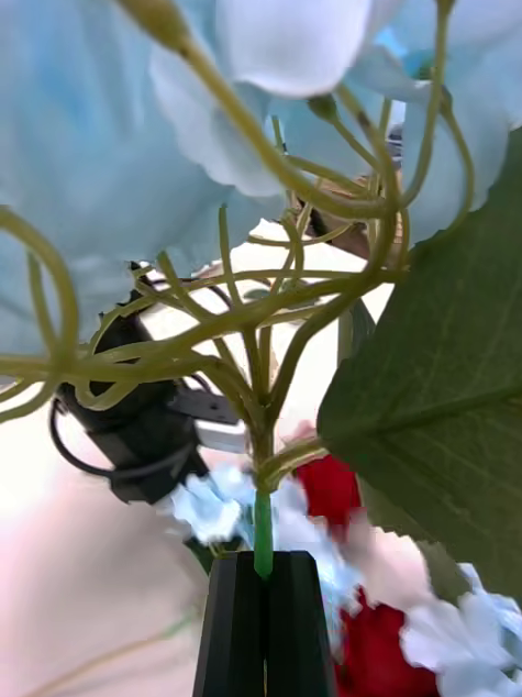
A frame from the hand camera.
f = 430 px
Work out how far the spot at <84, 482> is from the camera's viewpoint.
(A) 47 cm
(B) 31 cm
A
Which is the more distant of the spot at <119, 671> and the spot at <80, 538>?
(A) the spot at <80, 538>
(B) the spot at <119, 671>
A
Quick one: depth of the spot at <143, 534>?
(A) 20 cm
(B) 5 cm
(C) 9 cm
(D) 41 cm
D
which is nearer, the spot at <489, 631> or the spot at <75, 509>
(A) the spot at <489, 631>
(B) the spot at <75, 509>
A
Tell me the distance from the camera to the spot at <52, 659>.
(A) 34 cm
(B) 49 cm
A
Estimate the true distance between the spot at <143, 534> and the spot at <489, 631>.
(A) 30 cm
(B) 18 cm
A
